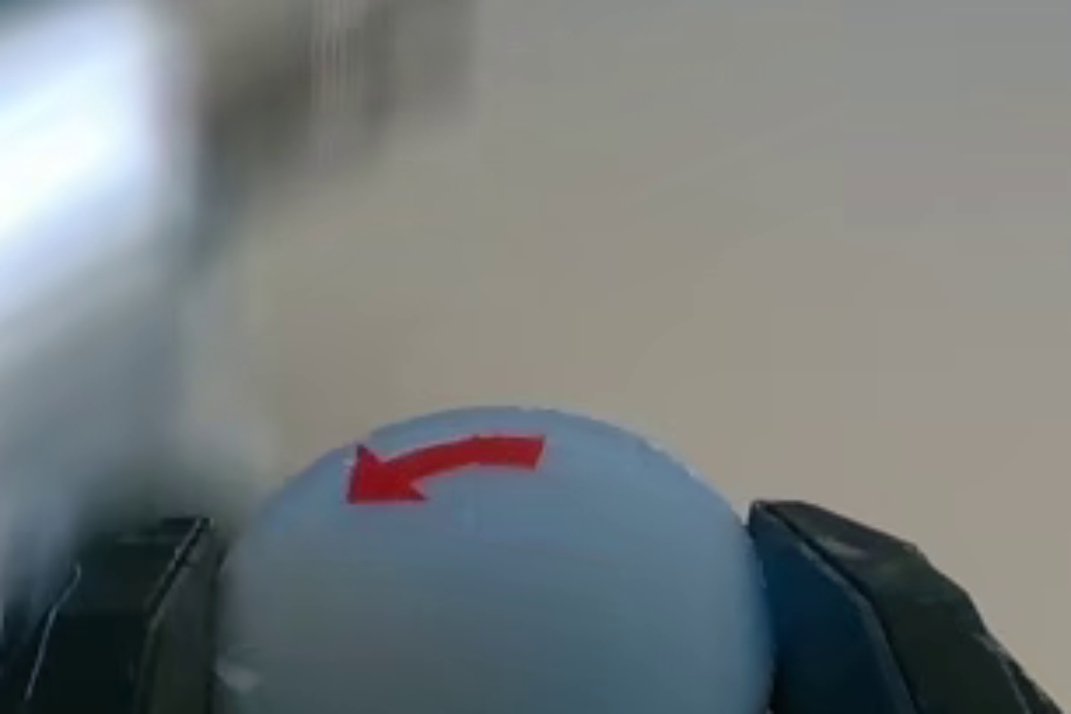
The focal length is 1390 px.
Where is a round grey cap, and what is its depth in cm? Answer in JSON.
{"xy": [491, 624], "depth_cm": 11.7}
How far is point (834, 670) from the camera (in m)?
0.105
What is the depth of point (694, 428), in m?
0.429
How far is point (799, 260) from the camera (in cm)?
49.2
